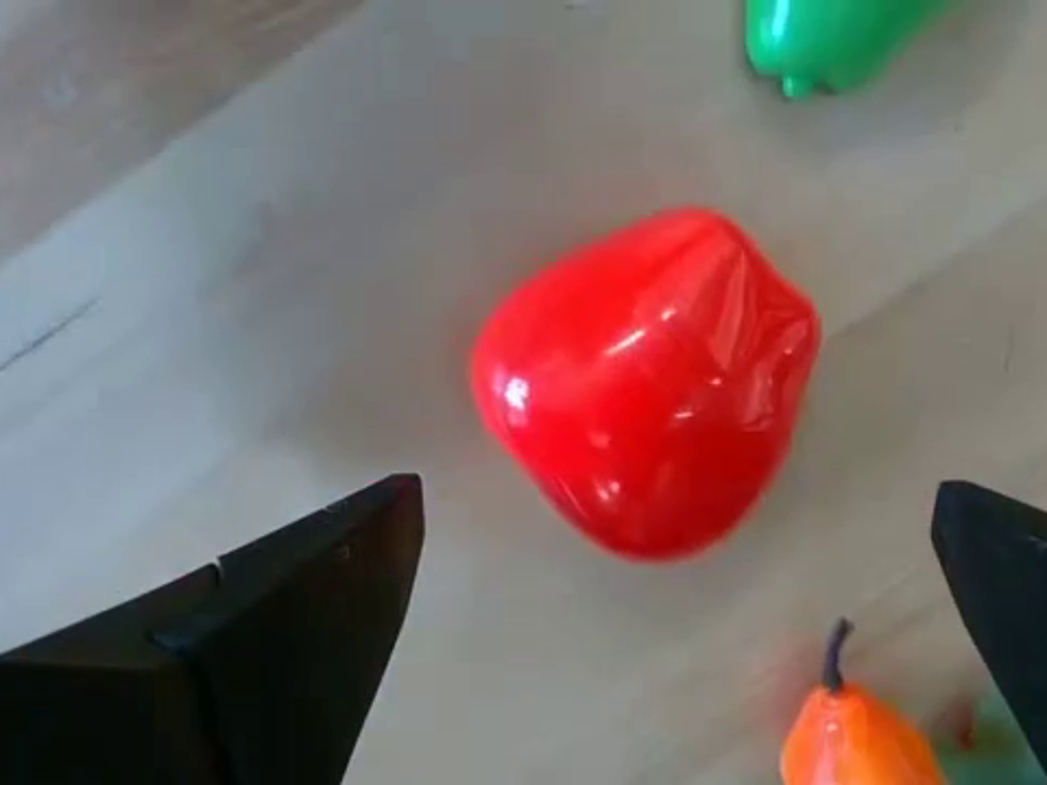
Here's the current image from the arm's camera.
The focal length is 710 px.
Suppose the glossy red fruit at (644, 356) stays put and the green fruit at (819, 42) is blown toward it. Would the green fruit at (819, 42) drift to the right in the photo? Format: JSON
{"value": "no"}
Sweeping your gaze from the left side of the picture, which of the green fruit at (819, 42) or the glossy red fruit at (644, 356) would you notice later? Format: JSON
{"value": "the green fruit"}
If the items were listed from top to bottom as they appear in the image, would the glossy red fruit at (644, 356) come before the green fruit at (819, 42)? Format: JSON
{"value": "no"}
